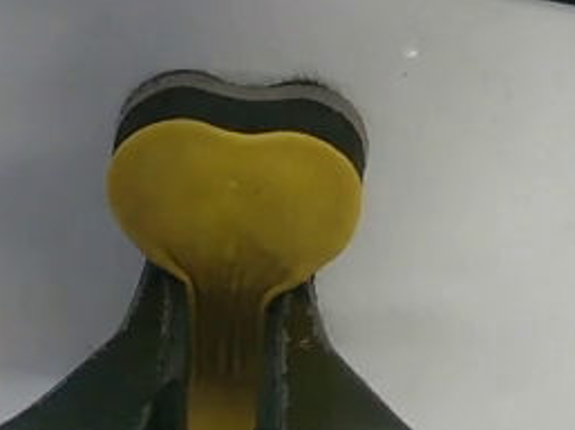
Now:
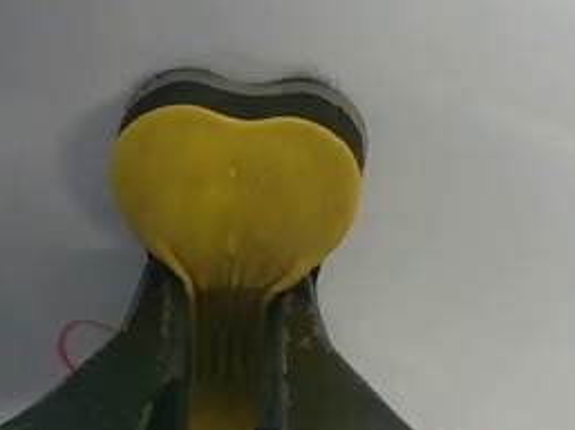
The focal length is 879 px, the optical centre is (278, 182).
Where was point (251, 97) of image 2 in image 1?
moved
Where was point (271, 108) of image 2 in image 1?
moved
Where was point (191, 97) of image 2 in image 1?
moved
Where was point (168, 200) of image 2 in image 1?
moved
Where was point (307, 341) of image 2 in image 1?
on the gripper
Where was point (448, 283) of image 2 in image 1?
out of view
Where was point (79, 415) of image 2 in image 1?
on the gripper
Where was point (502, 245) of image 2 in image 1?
out of view
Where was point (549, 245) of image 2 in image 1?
out of view
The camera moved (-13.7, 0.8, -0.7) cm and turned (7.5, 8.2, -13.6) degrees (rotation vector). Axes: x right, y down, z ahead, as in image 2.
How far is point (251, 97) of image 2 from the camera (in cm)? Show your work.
Same point in image 1: it moved, so can't triangulate
Depth by eye ≈ 12.6 cm
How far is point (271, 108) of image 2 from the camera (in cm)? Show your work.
Same point in image 1: it moved, so can't triangulate
Depth by eye ≈ 12.5 cm
